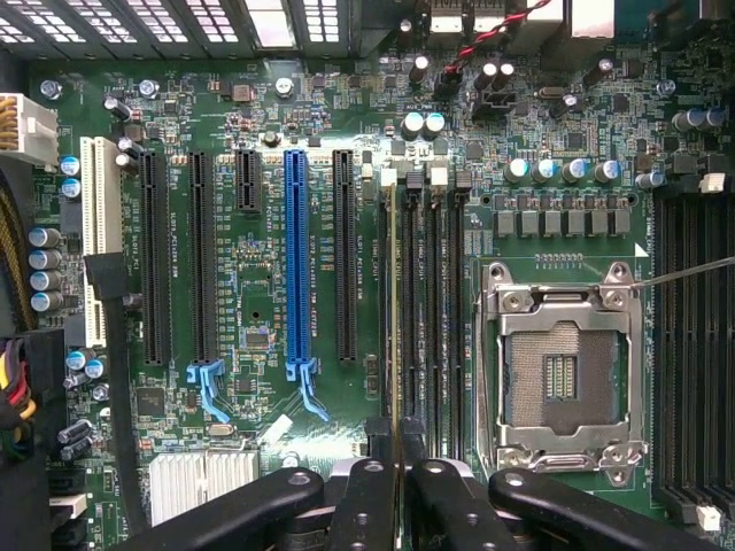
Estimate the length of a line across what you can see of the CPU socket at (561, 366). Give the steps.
Actual size ~ 8.3 cm
Endpoints: (561, 285), (561, 471)
Size in pixels = 471 - 285 = 186 px
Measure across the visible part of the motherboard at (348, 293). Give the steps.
Actual size ~ 26.3 cm
Endpoints: (33, 306), (636, 282)
Size in pixels = sqrt((636 - 33)**2 + (306 - 282)**2) = 603 px
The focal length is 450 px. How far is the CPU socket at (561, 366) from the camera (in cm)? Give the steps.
Distance from the camera = focal length * actual size / size in pixels = 450 * 8.3 / 186 = 20.1 cm
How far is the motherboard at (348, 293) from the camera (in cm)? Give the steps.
Distance from the camera = focal length * actual size / size in pixels = 450 * 26.3 / 603 = 19.6 cm
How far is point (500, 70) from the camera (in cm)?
18.9
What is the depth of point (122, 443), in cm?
19.3
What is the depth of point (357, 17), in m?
0.17
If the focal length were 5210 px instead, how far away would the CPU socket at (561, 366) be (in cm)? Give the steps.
Distance from the camera = focal length * actual size / size in pixels = 5210 * 8.3 / 186 = 232.5 cm
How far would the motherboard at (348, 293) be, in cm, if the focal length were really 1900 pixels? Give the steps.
Distance from the camera = focal length * actual size / size in pixels = 1900 * 26.3 / 603 = 82.9 cm
